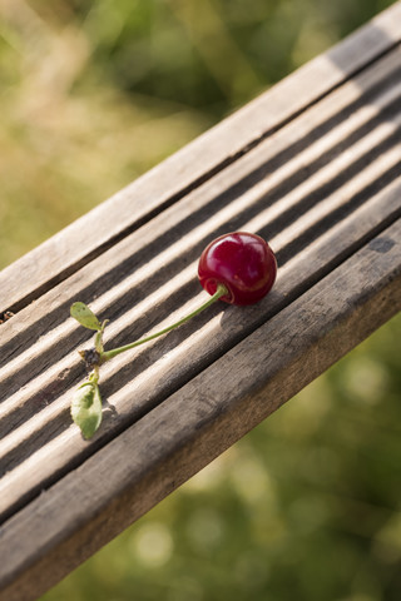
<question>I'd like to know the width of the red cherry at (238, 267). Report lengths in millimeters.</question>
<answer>Around 21 millimetres, I'd say.</answer>
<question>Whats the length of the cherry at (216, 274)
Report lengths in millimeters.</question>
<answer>Probably 67 millimetres.</answer>
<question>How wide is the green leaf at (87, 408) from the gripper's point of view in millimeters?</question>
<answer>Approximately 7 millimetres.</answer>
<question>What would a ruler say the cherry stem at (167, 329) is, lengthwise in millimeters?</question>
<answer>Roughly 39 millimetres.</answer>
